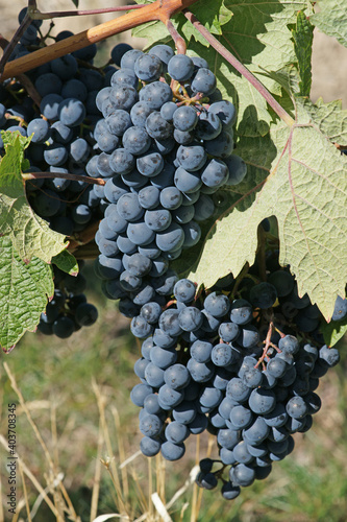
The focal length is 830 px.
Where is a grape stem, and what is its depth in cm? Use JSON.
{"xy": [240, 68], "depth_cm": 43.8}
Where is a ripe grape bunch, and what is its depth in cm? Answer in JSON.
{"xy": [158, 170], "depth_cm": 43.1}
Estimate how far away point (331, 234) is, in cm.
44.8
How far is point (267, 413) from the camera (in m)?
0.480
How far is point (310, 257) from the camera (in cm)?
45.6
